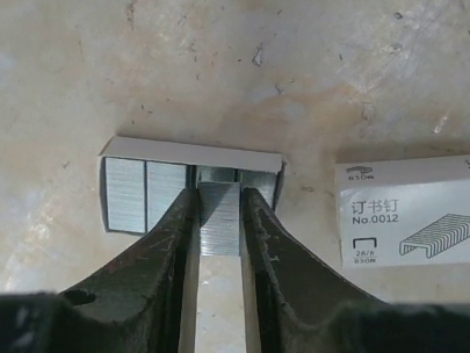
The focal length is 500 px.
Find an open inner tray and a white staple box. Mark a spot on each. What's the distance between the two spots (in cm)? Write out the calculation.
Open inner tray: pixel (138, 185), depth ≈ 15.3 cm
White staple box: pixel (432, 209), depth ≈ 14.4 cm
Offset in the image plane ≈ 8.6 cm
Depth offset = 15.3 − 14.4 = 0.9 cm
Distance = √(offset in the image plane² + depth offset²) = √(8.6² + 0.9²) = 8.6 cm
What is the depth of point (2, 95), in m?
0.161
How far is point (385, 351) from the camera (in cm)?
3.2
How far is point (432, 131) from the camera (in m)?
0.151
